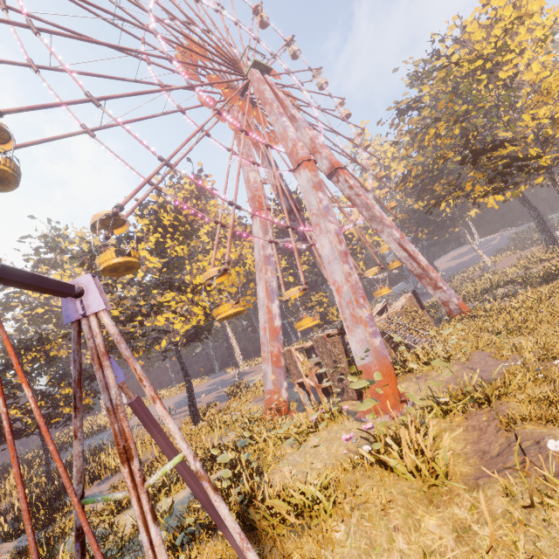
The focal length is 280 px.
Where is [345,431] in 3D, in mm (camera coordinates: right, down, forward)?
(2800, 6471, 11867)

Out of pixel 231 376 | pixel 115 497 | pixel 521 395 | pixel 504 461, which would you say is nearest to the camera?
pixel 115 497

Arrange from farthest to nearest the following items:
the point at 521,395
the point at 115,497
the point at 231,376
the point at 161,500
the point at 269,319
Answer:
the point at 231,376 > the point at 269,319 > the point at 161,500 > the point at 521,395 > the point at 115,497

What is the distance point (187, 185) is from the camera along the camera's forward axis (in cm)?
5112

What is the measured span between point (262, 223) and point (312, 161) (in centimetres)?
632

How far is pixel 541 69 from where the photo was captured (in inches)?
844

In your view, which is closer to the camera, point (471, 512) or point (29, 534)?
point (29, 534)

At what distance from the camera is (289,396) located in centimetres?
2280

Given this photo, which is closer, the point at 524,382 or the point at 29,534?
the point at 29,534

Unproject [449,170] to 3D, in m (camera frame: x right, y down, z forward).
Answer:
(20.40, -13.06, 33.56)

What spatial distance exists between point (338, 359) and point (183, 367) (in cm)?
1532

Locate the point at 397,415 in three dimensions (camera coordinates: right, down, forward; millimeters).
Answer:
(4840, 5554, 11430)

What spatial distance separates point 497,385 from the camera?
905 cm

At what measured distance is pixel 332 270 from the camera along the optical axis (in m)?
15.9

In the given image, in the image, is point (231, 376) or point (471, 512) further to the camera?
point (231, 376)

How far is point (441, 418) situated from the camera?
898 cm

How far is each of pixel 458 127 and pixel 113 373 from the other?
27551 mm

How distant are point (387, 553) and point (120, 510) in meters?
13.3

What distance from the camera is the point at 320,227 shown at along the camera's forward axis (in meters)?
17.2

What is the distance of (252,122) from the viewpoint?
2642 cm

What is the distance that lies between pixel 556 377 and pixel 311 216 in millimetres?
13566

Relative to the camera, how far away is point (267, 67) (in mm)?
25016

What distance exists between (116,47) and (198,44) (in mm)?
8469
